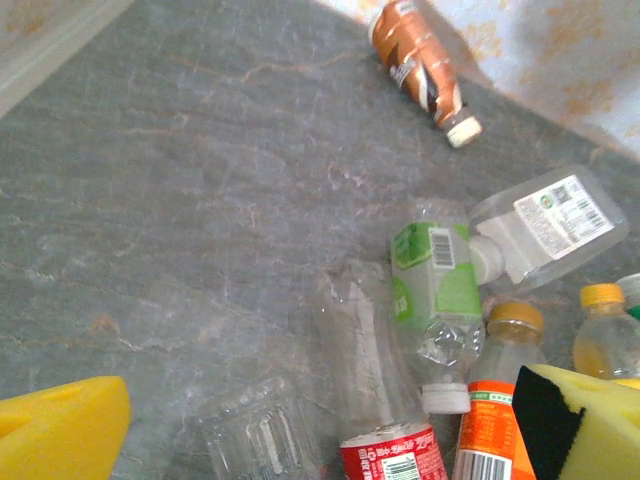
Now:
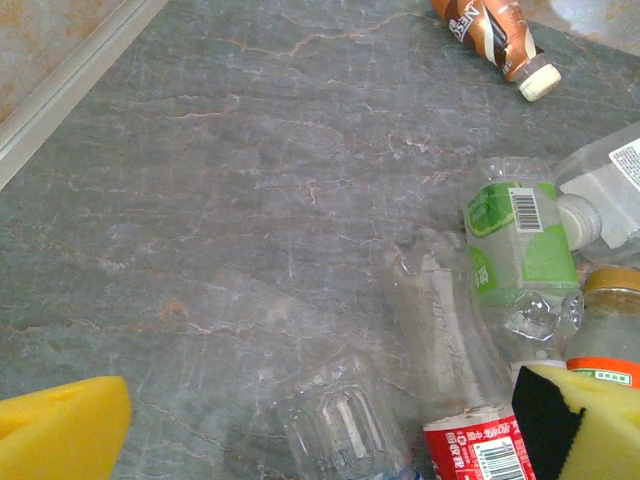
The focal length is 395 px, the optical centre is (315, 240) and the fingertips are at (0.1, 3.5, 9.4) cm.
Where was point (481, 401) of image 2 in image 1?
[391, 420]
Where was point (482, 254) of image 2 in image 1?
[403, 285]
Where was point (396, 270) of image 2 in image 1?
[326, 296]
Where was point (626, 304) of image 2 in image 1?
[520, 334]
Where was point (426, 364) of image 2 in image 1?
[346, 385]
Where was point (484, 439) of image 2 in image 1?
[391, 455]
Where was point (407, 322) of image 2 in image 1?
[332, 345]
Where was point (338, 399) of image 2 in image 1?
[261, 418]
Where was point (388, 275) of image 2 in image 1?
[318, 300]
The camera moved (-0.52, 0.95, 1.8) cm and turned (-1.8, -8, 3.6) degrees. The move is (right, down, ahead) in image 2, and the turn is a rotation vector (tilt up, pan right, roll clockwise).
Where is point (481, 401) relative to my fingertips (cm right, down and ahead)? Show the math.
In image 1: (391, 420)
Lens distortion: small
With the camera's turn undone = (391, 420) rotated by (1.8, 8, -3.6) degrees = (460, 405)
Parallax in x = 460 - 481 = -21 px
Pixels from centre = 460 - 315 = 145 px
Depth = (focal length × move right - pixels from centre × move ahead) / parallax = (395 × (-0.52) - 145 × 1.8) / (-21) = (-205.4 - 261) / (-21) = -466.4 / (-21) = 22.2 cm
Right of the camera ≈ 9.5 cm
Down from the camera ≈ 9.1 cm
From the fingertips = (right, down, depth) - fingertips = (9.5, 9.1, 22.2) - (0.1, 3.5, 9.4) = (9.4, 5.6, 12.8) cm
Would the fingertips close on that exact spot? no
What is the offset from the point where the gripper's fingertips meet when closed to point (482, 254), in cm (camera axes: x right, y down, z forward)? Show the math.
In image 1: (403, 285)
Lens distortion: small
With the camera's turn undone = (403, 285) rotated by (1.8, 8, -3.6) degrees = (465, 267)
Parallax in x = 465 - 482 = -17 px
Pixels from centre = 465 - 315 = 150 px
Depth = (focal length × move right - pixels from centre × move ahead) / parallax = (395 × (-0.52) - 150 × 1.8) / (-17) = (-205.4 - 270) / (-17) = -475.4 / (-17) = 28.0 cm
Right of the camera = (x - centre x) × depth / focal length = (482 - 315) × 28.0 / 395 = 11.8 cm
Down from the camera = (y - centre y) × depth / focal length = (254 - 240) × 28.0 / 395 = 1.0 cm
From the fingertips = (right, down, depth) - fingertips = (11.8, 1.0, 28.0) - (0.1, 3.5, 9.4) = (11.7, -2.5, 18.6) cm
Would the fingertips close on that exact spot? no
